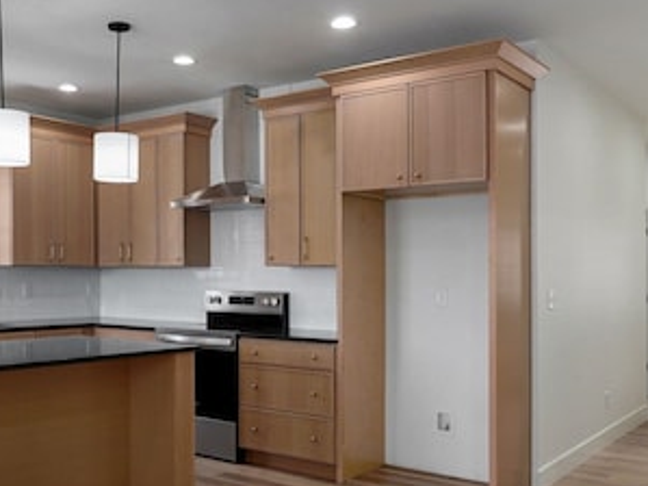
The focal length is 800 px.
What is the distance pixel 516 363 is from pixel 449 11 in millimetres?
2012

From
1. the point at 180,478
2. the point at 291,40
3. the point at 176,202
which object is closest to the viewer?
the point at 180,478

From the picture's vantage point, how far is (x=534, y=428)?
4.98m

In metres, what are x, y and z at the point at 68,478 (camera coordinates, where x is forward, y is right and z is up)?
(3.97, -1.32, -1.21)

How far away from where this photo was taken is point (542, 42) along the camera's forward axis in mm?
5069

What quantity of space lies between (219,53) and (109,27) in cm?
84

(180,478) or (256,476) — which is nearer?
(180,478)

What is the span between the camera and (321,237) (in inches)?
215

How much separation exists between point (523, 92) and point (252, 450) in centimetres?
287

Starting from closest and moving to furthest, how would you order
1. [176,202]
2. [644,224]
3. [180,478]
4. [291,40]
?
[180,478] < [291,40] < [176,202] < [644,224]

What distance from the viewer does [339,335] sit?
5.04 m

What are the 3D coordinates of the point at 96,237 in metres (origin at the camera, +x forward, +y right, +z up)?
(6.76, -1.98, 0.05)

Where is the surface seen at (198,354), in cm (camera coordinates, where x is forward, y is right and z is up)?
(564, -91, -80)

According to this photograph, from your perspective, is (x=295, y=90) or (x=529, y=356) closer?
(x=529, y=356)

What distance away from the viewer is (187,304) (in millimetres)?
6587

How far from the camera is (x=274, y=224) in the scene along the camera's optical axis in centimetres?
568

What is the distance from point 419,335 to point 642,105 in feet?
10.0

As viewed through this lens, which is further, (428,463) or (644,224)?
(644,224)

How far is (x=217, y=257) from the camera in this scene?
6429 millimetres

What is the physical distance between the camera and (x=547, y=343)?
16.9ft

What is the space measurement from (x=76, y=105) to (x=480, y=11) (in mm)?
3737

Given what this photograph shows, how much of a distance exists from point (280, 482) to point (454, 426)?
3.81 feet

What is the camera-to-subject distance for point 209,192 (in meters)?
5.79
